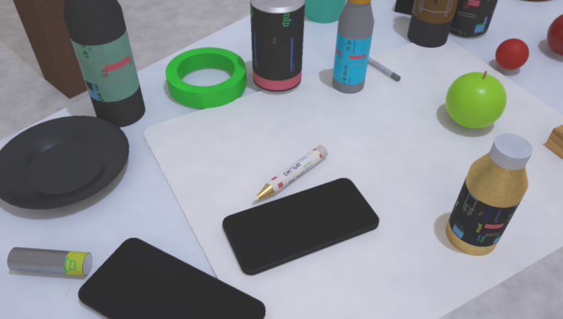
In camera coordinates, the point at (x=498, y=58) has a depth of 68 cm.
The photo places the bottle at (x=490, y=196) at a depth of 41 cm.
The photo places the phone at (x=298, y=225) at a depth of 48 cm.
Looking through the camera, the ball at (x=512, y=54) is about 66 cm away.
In this image, the depth of the point at (x=40, y=158) is roughly 55 cm.
The bottle at (x=490, y=196) and the ball at (x=512, y=54) sit about 33 cm from each other.
The camera is separated from the point at (x=526, y=46) by 66 cm.
The point at (x=283, y=70) lies at roughly 62 cm from the camera.
